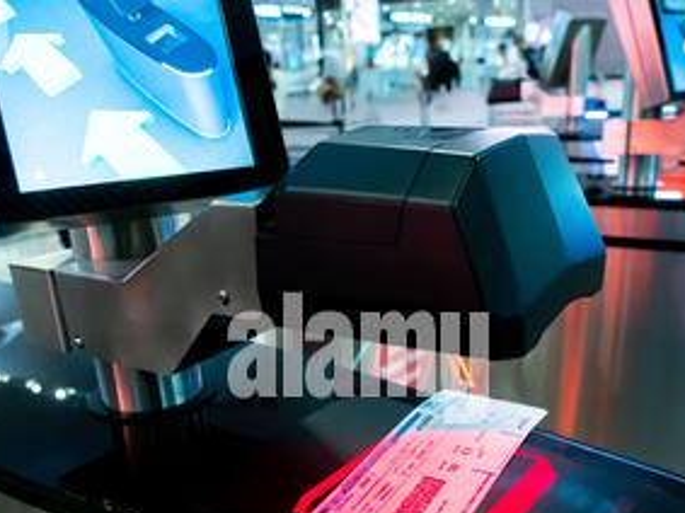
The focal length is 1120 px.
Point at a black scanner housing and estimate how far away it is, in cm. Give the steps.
Position in the image: (434, 228)
Endpoints: (260, 223), (601, 238)
Apparent size = √((601 - 260)² + (238 - 223)²) = 341 px
True size ≈ 19.3 cm
Distance from the camera = focal length × true size / apparent size = 1120 × 19.3 / 341 = 63.4 cm
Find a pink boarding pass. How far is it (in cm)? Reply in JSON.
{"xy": [429, 473], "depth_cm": 74.7}
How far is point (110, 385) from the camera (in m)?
0.875
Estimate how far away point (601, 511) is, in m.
0.720
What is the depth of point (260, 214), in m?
0.696
